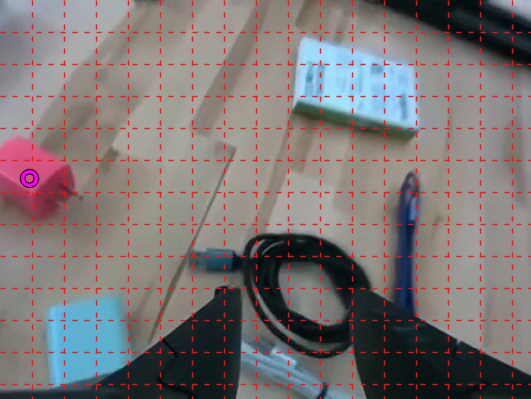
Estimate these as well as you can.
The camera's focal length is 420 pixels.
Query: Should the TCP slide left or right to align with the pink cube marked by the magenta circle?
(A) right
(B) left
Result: B
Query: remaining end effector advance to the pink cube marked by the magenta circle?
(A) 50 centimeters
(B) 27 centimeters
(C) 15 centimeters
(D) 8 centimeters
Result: C
